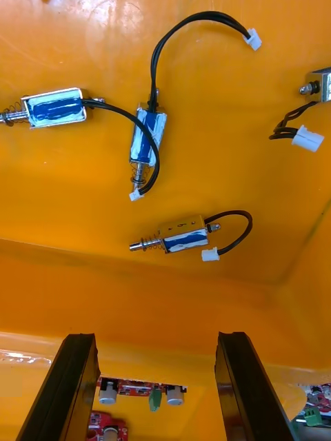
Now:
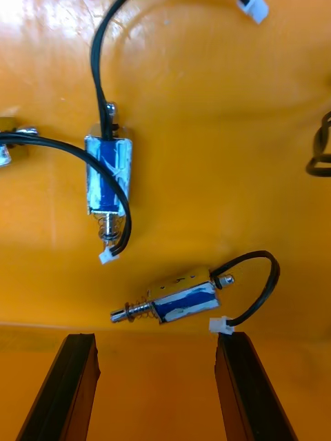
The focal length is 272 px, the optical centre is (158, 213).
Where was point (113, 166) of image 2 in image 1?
[152, 130]
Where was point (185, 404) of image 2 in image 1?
[177, 310]
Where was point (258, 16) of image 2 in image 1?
[254, 46]
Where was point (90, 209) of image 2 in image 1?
[130, 158]
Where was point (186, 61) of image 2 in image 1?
[207, 67]
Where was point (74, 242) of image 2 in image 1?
[109, 186]
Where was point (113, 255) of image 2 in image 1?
[140, 194]
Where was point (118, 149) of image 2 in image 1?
[157, 119]
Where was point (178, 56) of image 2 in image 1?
[202, 63]
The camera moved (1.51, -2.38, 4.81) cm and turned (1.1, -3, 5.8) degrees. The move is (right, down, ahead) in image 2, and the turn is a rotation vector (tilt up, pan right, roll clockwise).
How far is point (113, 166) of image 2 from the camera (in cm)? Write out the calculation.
Match in image 1: (152, 130)
Lens distortion: small
With the camera's turn undone = (152, 130) rotated by (-1.1, 3, -5.8) degrees = (158, 136)
Shift in x = 158 - 113 = 45 px
Pixels from centre = 158 - 158 = 0 px
Depth = (focal length · move right - pixels from centre · move ahead) / shift = (272 · 1.51 - 0 · 4.81) / 45 = (410.72 - 0) / 45 = 410.72 / 45 = 9.1 cm
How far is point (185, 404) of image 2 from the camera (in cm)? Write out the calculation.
Match in image 1: (177, 310)
Lens distortion: small
With the camera's turn undone = (177, 310) rotated by (-1.1, 3, -5.8) degrees = (202, 313)
Shift in y = 313 - 404 = -91 px
Pixels from centre = 313 - 213 = 100 px
Depth = (focal length · move down - pixels from centre · move ahead) / shift = (272 · (-2.38) - 100 · 4.81) / (-91) = (-647.36 - 481) / (-91) = -1128.36 / (-91) = 12.4 cm
